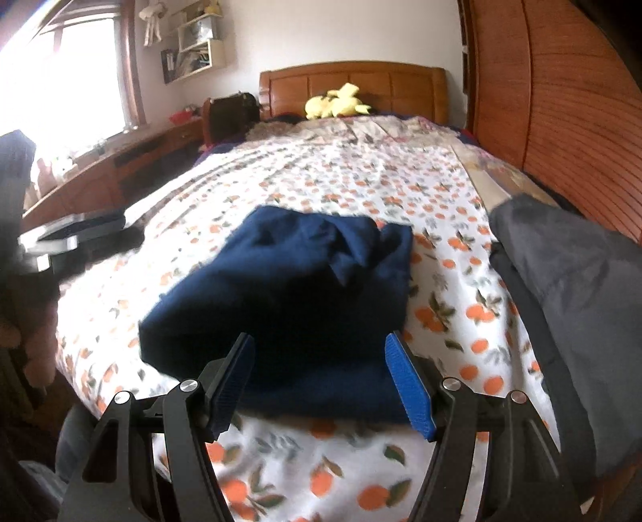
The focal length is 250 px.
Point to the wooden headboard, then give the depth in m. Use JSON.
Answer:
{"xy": [376, 84], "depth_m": 1.410}

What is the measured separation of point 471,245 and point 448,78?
189.6 centimetres

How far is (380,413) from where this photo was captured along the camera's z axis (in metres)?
0.152

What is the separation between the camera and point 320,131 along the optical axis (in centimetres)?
134.4

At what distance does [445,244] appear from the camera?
0.377 m

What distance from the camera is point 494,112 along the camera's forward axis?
2.760 ft

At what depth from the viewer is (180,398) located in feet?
0.204

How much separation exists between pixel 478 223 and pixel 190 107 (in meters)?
2.561

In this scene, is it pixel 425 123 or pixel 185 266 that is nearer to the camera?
pixel 185 266

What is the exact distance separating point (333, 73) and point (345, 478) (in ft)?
6.961

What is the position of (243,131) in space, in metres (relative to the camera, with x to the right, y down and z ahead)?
(-0.547, -0.994, 1.462)

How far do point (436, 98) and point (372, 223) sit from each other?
70.29 inches

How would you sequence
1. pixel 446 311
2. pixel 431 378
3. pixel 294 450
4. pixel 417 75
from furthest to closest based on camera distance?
pixel 417 75, pixel 446 311, pixel 294 450, pixel 431 378

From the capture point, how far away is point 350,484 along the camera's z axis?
0.415 ft

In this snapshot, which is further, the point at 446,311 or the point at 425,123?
the point at 425,123

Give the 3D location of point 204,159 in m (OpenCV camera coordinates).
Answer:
(-0.637, -0.621, 1.131)

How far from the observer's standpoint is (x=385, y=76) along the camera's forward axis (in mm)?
1366

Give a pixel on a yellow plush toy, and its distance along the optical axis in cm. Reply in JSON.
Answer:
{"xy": [337, 105], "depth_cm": 141.8}

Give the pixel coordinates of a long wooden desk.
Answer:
(100, 176)

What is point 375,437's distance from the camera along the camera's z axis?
0.151m
